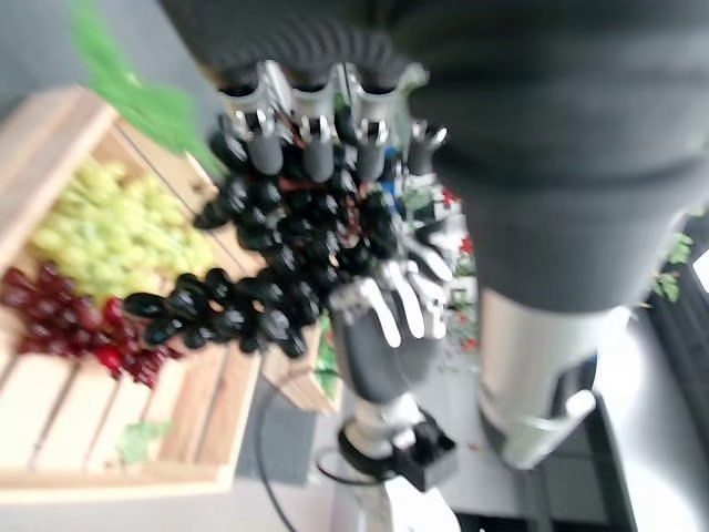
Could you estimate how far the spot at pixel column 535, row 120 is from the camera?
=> Approximately 51 mm
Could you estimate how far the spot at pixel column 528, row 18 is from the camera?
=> Approximately 45 mm
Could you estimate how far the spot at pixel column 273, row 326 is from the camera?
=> Approximately 178 mm
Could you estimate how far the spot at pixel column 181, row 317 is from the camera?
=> Approximately 178 mm
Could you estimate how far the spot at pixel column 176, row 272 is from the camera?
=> Approximately 549 mm
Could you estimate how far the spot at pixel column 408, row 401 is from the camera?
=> Approximately 250 mm
